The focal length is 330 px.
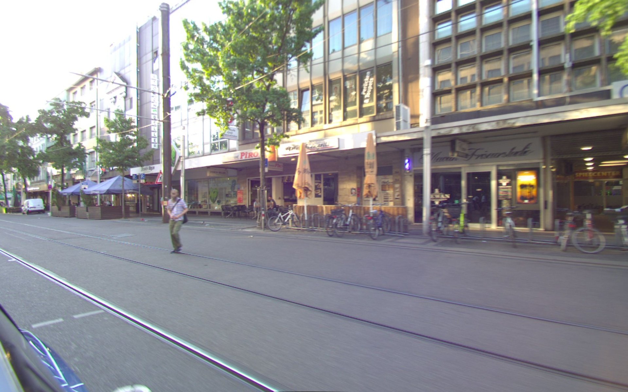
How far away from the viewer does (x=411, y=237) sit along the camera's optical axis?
430 inches

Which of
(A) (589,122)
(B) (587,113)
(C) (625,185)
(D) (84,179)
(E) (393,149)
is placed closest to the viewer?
(B) (587,113)

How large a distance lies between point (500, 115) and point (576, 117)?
1.84 meters

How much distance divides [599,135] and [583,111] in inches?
120

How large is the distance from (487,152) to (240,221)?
12.9 meters

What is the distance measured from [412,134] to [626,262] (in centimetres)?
681

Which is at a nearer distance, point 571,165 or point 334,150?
point 334,150

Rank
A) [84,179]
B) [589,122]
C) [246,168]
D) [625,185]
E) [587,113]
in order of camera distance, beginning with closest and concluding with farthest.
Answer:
[587,113]
[589,122]
[246,168]
[625,185]
[84,179]

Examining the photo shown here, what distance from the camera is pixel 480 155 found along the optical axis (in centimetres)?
1284

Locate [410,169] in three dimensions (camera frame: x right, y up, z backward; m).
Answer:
(4.55, 1.12, -14.59)

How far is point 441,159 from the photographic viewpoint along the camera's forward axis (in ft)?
45.0

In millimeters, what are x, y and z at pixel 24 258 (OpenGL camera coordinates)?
(-7653, -1668, -8771)

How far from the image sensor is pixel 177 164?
22271 mm

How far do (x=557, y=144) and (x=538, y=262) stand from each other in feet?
22.7

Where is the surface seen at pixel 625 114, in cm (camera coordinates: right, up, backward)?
(854, 211, -881)

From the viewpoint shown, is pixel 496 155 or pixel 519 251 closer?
pixel 519 251

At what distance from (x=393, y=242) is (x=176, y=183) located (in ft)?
75.2

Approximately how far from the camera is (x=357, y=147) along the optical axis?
13221mm

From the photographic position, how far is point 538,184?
1175 cm

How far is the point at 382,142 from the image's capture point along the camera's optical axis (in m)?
12.6

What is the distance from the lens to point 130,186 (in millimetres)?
26824

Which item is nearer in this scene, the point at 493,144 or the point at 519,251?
the point at 519,251

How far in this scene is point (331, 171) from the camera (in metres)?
17.2
